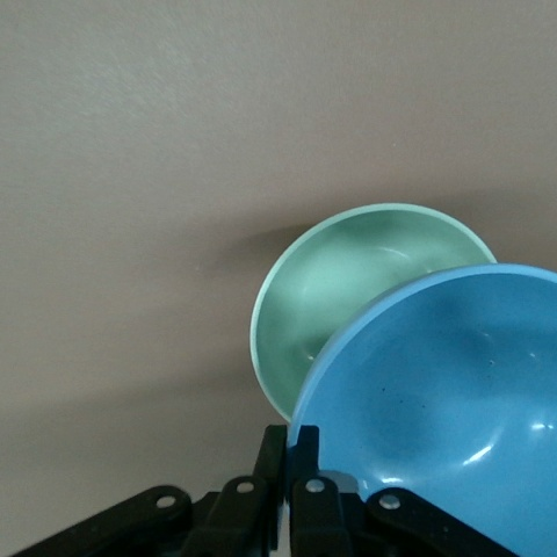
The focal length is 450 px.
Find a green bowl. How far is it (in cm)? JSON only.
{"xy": [370, 248], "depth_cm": 25.0}
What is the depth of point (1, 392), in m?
0.262
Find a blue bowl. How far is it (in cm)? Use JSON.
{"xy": [490, 389], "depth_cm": 18.4}
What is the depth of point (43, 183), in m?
0.233
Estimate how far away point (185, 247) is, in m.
0.252
